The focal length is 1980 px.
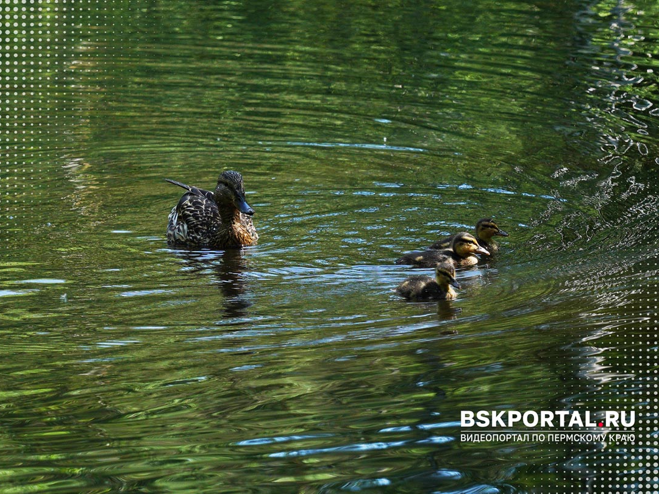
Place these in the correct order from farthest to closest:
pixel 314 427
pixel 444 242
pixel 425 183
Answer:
pixel 425 183 > pixel 444 242 > pixel 314 427

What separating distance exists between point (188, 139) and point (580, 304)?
36.9 ft

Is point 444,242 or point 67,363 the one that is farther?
point 444,242

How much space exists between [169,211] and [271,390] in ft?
32.3

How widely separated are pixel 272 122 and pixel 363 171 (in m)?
4.06

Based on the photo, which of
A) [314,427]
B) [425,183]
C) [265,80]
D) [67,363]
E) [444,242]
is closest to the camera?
[314,427]

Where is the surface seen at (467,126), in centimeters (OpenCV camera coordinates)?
(182, -159, 2618)

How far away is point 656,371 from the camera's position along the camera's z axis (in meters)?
12.3

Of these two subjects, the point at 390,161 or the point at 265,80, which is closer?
the point at 390,161

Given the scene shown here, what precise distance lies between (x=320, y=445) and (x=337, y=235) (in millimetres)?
8992

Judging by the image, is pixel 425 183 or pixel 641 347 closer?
pixel 641 347

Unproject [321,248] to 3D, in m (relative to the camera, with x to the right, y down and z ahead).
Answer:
(-0.07, 0.02, 18.20)

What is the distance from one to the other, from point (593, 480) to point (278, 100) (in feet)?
63.0

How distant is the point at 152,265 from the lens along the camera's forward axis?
1757cm

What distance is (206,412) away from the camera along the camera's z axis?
11.0 m

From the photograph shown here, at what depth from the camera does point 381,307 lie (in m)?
15.2

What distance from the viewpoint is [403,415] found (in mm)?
10799

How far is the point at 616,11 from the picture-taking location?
38650 millimetres

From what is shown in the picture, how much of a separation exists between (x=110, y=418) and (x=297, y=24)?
27035 millimetres

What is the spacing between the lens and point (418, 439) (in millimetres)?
10197

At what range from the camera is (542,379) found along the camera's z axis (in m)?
11.9

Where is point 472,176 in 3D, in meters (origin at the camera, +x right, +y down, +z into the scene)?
(1.62, -0.79, 22.48)

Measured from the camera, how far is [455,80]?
3006 cm
